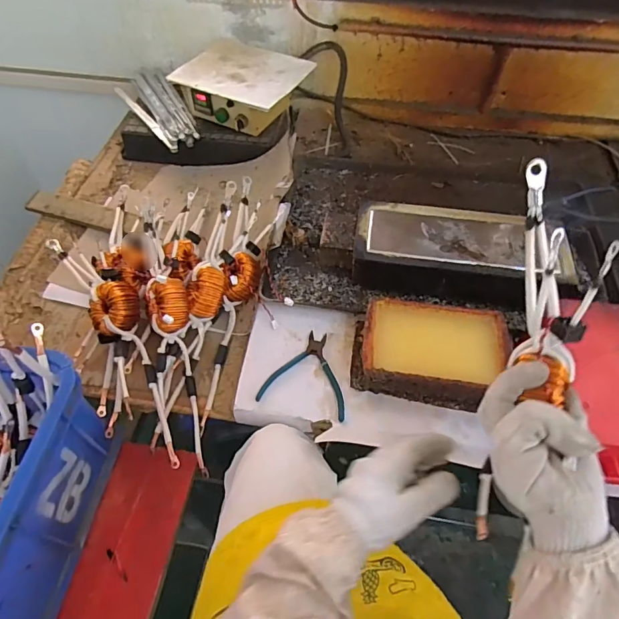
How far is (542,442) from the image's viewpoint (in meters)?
0.334

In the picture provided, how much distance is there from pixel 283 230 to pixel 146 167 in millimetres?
443

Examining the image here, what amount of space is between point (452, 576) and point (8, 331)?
3.950 ft

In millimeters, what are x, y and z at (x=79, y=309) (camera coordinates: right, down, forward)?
(-414, -1, 788)

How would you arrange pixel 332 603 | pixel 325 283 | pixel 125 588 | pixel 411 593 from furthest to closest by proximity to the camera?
pixel 325 283
pixel 125 588
pixel 411 593
pixel 332 603

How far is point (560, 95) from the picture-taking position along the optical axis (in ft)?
3.191

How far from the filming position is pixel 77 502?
585 mm

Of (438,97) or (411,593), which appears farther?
(438,97)

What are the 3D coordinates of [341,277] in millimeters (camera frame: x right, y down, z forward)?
(57, -57, 767)

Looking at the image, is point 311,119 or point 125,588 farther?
point 311,119

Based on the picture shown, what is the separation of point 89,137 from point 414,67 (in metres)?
1.011

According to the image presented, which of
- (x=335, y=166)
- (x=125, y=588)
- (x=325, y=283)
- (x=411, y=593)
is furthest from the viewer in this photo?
(x=335, y=166)

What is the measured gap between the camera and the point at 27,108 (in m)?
1.259

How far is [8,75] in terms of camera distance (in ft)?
4.088

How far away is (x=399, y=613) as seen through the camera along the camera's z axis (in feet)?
1.514

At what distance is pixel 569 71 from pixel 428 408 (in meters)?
0.812

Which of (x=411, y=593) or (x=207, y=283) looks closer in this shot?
(x=411, y=593)

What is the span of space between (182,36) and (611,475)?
1.206 metres

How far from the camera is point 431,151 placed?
0.997 meters

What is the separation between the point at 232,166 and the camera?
0.970 m

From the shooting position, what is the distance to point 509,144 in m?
1.015

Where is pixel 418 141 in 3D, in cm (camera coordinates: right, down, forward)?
(25.4, -39.3, 102.4)

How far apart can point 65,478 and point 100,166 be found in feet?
2.288
